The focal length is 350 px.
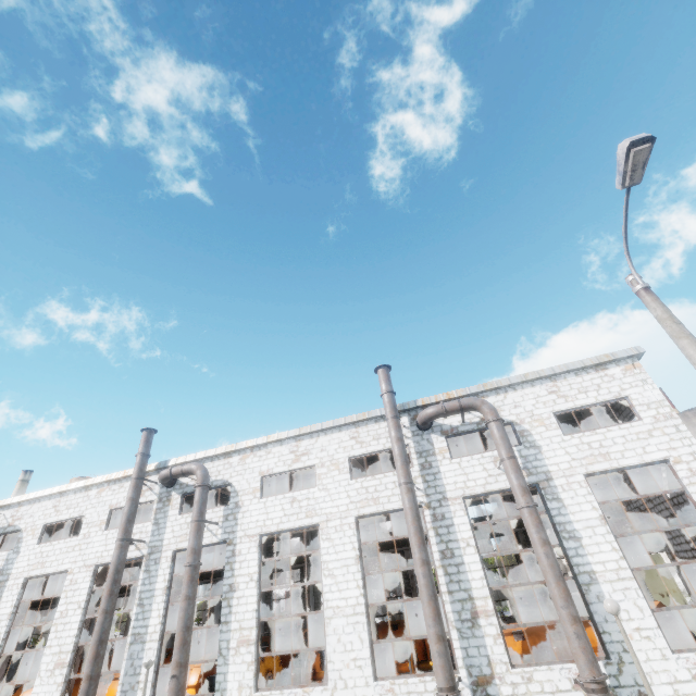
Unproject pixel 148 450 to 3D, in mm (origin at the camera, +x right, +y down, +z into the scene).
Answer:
(-10743, 5532, 18734)

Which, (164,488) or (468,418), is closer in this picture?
(468,418)

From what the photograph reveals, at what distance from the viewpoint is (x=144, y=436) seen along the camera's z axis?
62.3 feet

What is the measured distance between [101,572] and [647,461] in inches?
998

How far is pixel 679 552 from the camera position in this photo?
14961 millimetres

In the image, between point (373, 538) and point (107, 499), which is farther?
point (373, 538)

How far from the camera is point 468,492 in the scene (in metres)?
13.9

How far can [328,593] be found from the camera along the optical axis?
13.5 meters

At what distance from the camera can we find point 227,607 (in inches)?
564

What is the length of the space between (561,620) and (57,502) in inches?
986

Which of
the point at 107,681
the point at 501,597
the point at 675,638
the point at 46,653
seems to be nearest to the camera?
the point at 675,638

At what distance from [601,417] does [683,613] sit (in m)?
12.3

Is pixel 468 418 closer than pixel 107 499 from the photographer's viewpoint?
Yes

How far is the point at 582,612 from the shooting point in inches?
951

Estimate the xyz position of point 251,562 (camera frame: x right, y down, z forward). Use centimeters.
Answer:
(-414, 924, 1498)

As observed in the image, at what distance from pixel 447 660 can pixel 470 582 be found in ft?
8.24

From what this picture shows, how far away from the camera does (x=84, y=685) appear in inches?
521

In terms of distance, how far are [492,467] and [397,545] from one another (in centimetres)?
1893

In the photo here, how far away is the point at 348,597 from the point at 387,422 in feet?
22.2

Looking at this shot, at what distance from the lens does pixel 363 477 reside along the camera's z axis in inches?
608

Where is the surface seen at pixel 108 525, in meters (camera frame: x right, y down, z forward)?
(-12.61, 9.35, 18.30)

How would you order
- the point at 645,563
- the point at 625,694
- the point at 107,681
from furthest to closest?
the point at 645,563, the point at 107,681, the point at 625,694

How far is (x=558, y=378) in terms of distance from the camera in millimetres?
15156
